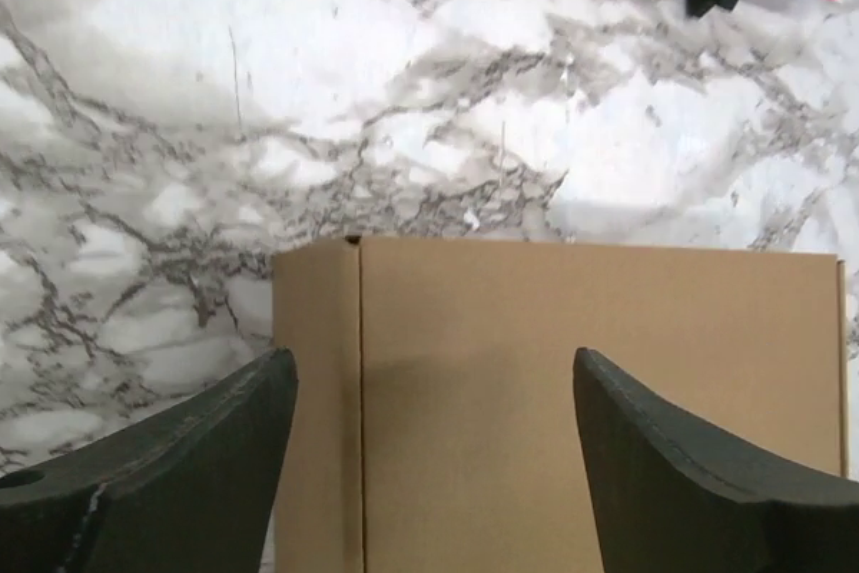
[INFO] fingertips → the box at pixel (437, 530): 5.3 centimeters
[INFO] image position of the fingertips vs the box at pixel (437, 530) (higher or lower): higher
